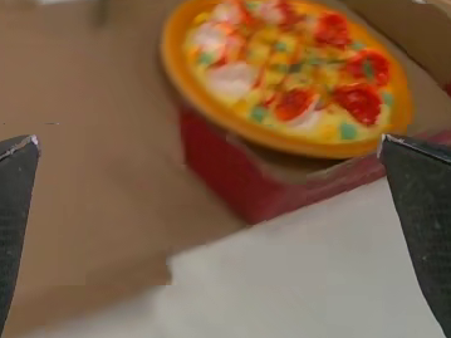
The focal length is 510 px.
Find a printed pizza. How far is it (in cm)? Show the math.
Location: (293, 67)
Endpoints: (186, 33), (394, 97)
Size in the image = √((394 − 186)² + (97 − 33)²) = 218 px
Real size ≈ 13.3 cm
Distance = focal length × real size / size in the image = 510 × 13.3 / 218 = 31.1 cm
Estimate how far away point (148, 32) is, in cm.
33.5
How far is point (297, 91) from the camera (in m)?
0.292
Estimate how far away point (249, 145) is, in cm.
27.2
